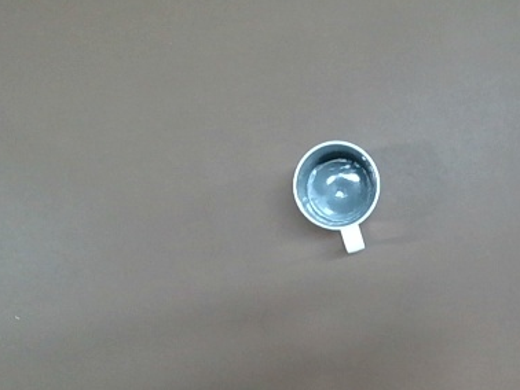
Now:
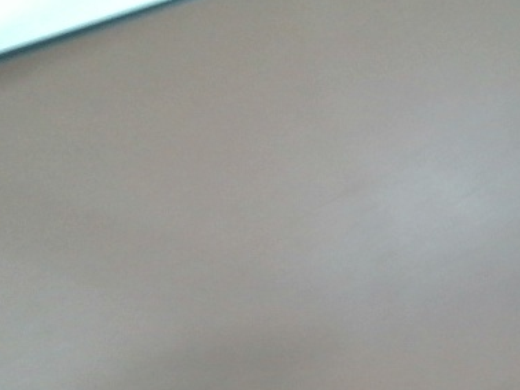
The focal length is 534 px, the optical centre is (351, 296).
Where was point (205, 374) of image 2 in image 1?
[52, 251]
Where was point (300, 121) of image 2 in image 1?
[148, 54]
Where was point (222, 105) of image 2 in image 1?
[85, 30]
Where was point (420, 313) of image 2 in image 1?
[228, 232]
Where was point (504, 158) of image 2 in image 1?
[317, 112]
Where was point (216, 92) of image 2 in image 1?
[82, 19]
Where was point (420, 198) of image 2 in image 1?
[240, 135]
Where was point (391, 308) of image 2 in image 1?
[204, 224]
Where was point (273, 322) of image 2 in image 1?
[109, 219]
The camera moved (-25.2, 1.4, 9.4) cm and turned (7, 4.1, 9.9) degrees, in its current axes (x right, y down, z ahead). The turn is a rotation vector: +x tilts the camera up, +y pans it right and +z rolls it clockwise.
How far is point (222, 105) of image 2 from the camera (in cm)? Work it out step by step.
Same point in image 1: (85, 30)
Lens distortion: small
Corrected for the turn = (85, 30) rotated by (-7, -4.1, -9.9) degrees = (13, 149)
Shift in x = 13 - 222 = -209 px
Pixels from centre = 13 - 351 = -338 px
Depth = (focal length * move right - pixels from centre * move ahead) / shift = (534 * (-25.2) - (-338) * 9.4) / (-209) = (-13456.8 - (-3177.2)) / (-209) = -10279.6 / (-209) = 49.2 cm
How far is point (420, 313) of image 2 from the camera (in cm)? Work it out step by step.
Same point in image 1: (228, 232)
Lens distortion: small
Corrected for the turn = (228, 232) rotated by (-7, -4.1, -9.9) degrees = (184, 322)
Shift in x = 184 - 420 = -236 px
Pixels from centre = 184 - 351 = -167 px
Depth = (focal length * move right - pixels from centre * move ahead) / shift = (534 * (-25.2) - (-167) * 9.4) / (-236) = (-13456.8 - (-1569.8)) / (-236) = -11887 / (-236) = 50.4 cm
